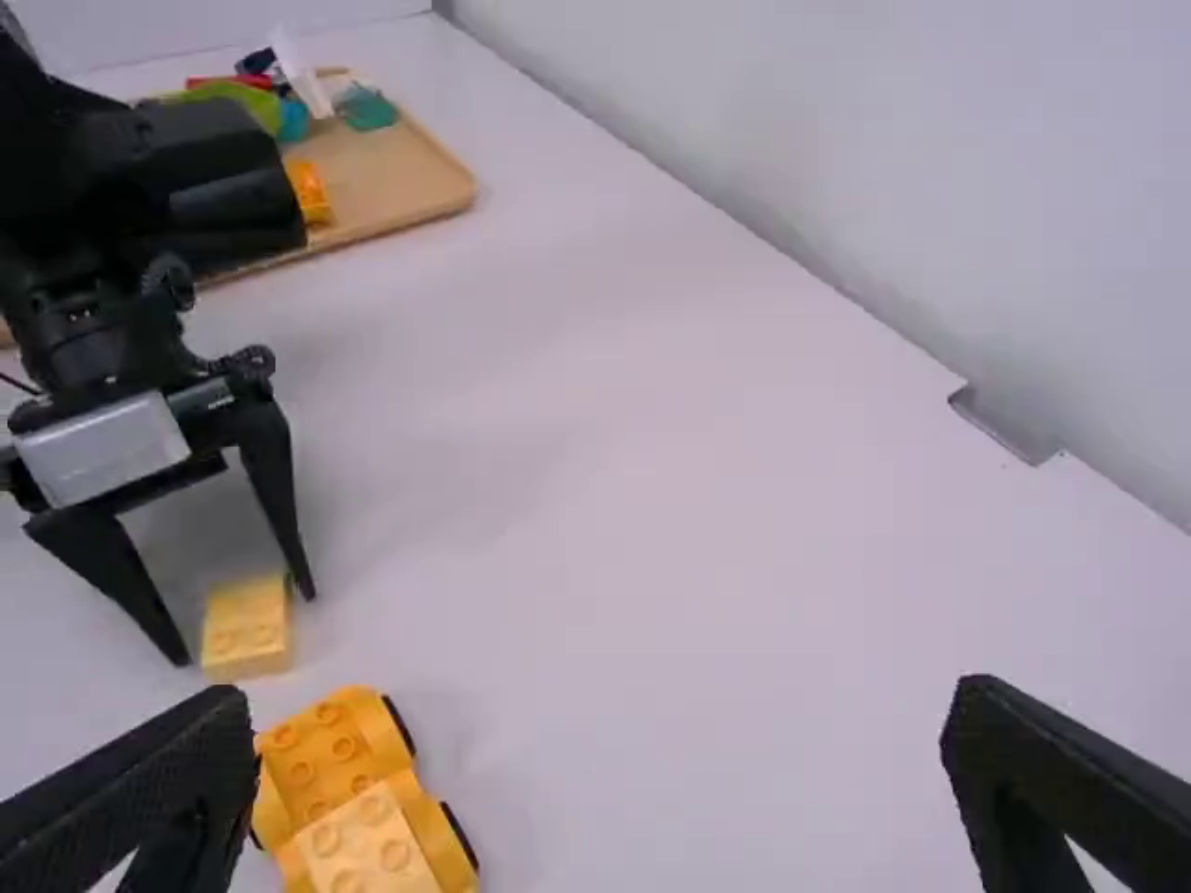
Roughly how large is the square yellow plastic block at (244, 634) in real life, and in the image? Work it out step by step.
Actual size ~ 3.9 cm
Edge pixels: (242, 583), (247, 676)
Size in pixels = sqrt((247 - 242)**2 + (676 - 583)**2) = 93 px
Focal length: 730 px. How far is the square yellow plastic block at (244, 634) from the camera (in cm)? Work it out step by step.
Distance = focal length * actual size / size in pixels = 730 * 3.9 / 93 = 30.6 cm
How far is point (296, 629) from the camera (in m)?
0.322
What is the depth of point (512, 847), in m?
0.272
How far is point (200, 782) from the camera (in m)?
0.083
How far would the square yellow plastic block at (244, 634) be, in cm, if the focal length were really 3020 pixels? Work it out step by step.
Distance = focal length * actual size / size in pixels = 3020 * 3.9 / 93 = 126.6 cm
